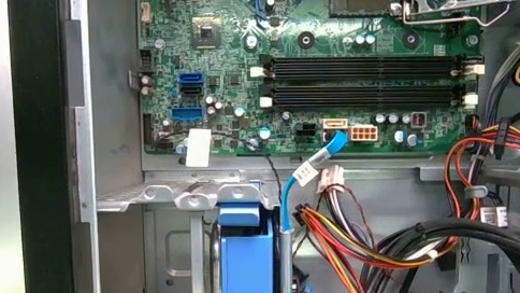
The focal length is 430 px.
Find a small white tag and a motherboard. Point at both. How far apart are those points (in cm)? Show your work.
Small white tag: at (200, 136), depth ≈ 25.7 cm
Motherboard: at (278, 42), depth ≈ 30.5 cm
Offset across the image ≈ 8.9 cm
Depth offset = 30.5 − 25.7 = 4.8 cm
Total distance = √(offset across the image² + depth offset²) = √(8.9² + 4.8²) = 10.1 cm
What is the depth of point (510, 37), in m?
0.311
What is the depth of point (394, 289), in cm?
33.2
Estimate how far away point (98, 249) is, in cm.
16.8
